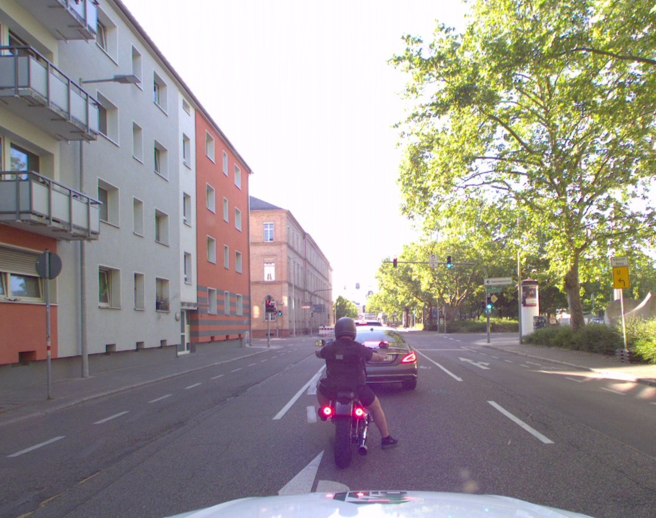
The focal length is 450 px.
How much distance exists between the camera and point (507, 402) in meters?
7.92

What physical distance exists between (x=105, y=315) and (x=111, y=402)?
593 centimetres

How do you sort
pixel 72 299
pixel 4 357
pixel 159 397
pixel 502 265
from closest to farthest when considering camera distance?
pixel 159 397, pixel 4 357, pixel 72 299, pixel 502 265

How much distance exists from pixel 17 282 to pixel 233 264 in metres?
17.0

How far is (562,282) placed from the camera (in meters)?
22.9

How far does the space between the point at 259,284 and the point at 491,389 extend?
136 feet

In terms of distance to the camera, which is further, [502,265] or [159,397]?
[502,265]

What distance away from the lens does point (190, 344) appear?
890 inches

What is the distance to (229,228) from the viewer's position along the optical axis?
28.5m

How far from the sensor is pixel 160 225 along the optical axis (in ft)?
66.1

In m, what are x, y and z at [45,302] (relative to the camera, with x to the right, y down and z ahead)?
(-7.59, 1.23, 12.87)

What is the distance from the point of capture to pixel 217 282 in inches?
1019

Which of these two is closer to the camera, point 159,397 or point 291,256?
point 159,397

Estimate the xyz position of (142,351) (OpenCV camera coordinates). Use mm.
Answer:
(-6964, 3543, 17473)

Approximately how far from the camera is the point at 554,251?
1830 centimetres

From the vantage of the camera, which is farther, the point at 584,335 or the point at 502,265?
the point at 502,265

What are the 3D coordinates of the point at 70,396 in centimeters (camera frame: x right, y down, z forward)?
(-571, 307, 1027)

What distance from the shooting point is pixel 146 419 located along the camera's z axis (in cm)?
785

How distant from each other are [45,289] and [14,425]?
604 cm

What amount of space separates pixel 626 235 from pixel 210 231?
20.5 metres

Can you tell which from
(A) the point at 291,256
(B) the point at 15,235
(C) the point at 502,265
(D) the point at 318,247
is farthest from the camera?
(D) the point at 318,247

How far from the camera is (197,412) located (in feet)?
27.1

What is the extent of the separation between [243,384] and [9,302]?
570 centimetres
